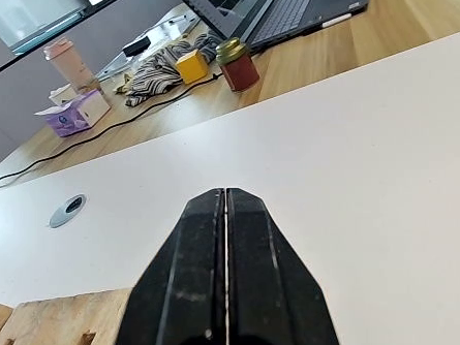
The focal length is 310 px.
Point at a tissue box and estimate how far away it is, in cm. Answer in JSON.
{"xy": [70, 115], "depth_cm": 78.0}
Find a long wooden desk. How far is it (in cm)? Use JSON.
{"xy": [421, 2], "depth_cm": 45.3}
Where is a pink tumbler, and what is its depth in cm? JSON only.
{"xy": [71, 65], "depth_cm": 99.5}
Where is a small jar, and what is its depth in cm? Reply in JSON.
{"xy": [237, 67], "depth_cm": 50.3}
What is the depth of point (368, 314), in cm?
17.3
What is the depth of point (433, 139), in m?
0.245
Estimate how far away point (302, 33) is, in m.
0.588
